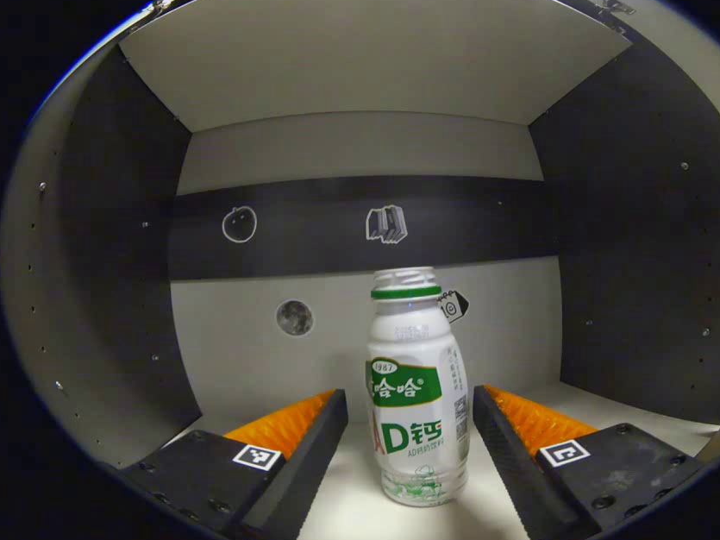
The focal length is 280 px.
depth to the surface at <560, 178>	26.5 cm
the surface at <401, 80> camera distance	23.9 cm
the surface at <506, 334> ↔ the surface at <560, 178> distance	23.8 cm
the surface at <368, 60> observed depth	20.6 cm
